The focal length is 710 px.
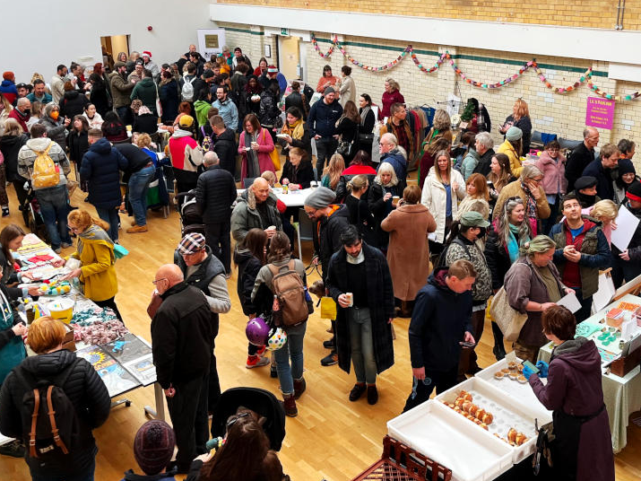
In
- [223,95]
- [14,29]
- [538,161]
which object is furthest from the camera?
[14,29]

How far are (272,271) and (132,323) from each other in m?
2.82

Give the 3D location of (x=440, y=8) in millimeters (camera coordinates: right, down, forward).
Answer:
(2313, -4465, 13512)

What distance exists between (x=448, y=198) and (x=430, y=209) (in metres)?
0.23

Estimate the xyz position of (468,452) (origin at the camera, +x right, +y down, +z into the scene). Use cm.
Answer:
(87, 125, 415)

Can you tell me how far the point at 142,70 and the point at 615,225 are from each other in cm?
1146

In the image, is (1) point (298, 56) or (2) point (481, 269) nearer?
(2) point (481, 269)

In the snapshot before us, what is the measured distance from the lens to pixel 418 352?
4895mm

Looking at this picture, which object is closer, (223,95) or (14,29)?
(223,95)

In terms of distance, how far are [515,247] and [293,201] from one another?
3312 mm

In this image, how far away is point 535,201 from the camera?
673 cm

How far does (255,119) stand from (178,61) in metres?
10.1

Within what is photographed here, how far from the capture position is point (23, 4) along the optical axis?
690 inches

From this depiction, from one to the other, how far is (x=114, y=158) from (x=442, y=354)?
5.70m

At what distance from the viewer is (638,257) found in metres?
6.26

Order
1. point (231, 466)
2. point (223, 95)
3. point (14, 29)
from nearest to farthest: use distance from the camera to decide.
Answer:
1. point (231, 466)
2. point (223, 95)
3. point (14, 29)

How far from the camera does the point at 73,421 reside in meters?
4.13

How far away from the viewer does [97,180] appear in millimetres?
9062

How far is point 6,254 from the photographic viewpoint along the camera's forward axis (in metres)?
6.30

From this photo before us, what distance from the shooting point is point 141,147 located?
10.2 meters

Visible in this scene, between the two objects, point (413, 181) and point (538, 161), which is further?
point (413, 181)

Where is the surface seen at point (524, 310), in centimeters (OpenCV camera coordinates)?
(156, 54, 537)

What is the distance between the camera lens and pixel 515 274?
211 inches
